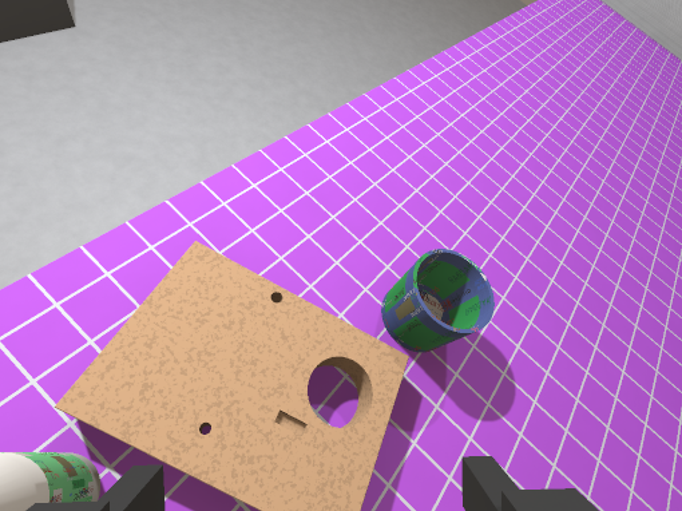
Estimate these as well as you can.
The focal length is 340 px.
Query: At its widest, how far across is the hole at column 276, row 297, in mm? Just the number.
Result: 10
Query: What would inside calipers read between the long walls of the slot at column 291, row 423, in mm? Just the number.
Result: 9
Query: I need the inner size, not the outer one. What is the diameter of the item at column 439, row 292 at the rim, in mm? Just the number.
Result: 72
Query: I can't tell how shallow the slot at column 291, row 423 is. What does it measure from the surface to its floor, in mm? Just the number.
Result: 5
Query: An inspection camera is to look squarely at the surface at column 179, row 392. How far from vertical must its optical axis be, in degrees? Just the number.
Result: 0
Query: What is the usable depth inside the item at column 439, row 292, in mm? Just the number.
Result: 67
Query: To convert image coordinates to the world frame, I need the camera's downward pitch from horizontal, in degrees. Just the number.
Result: 55
